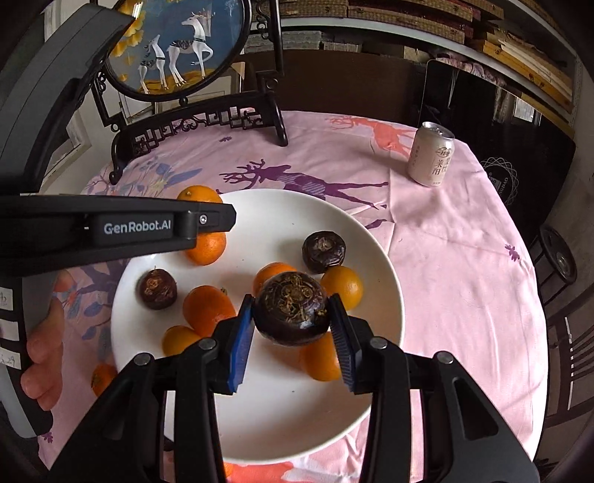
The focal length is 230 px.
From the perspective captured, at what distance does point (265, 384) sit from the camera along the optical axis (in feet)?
0.498

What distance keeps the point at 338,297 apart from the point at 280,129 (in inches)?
14.24

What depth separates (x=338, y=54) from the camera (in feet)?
2.407

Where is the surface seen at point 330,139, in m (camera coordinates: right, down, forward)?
(0.070, -0.195, 0.399)

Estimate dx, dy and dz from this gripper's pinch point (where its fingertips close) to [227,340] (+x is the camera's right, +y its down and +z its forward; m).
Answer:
(-0.027, 0.001, -0.049)

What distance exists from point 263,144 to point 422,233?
0.309 metres

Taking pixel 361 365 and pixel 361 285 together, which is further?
pixel 361 285

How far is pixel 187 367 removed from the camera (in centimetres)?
6.1

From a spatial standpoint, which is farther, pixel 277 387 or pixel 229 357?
pixel 277 387

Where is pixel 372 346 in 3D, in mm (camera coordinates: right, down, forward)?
(28, 37, 73)

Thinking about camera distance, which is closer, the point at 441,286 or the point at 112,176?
the point at 441,286

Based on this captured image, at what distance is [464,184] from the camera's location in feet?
1.003

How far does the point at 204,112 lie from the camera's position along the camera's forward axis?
1.250ft

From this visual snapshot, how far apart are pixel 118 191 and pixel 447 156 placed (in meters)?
0.575

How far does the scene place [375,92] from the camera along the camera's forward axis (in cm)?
80.1

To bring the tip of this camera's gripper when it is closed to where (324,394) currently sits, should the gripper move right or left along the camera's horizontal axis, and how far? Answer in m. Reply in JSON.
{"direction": "right", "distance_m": 0.022}

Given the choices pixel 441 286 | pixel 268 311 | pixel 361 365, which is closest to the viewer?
pixel 361 365

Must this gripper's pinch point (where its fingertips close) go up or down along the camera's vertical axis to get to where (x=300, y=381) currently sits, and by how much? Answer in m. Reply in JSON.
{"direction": "down", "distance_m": 0.069}

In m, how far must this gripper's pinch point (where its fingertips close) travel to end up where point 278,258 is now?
0.100

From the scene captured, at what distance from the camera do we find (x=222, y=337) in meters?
0.083

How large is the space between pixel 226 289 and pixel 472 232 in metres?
0.304

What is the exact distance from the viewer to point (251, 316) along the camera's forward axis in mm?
110

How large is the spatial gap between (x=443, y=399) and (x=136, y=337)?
224 millimetres

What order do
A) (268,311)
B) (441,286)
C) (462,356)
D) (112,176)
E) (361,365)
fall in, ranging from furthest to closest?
(112,176)
(441,286)
(462,356)
(268,311)
(361,365)

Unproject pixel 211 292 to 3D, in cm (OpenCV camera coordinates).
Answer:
(-6.1, 3.7, 15.9)

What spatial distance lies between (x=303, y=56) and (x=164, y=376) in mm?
1153

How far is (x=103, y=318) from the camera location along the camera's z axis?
184 mm
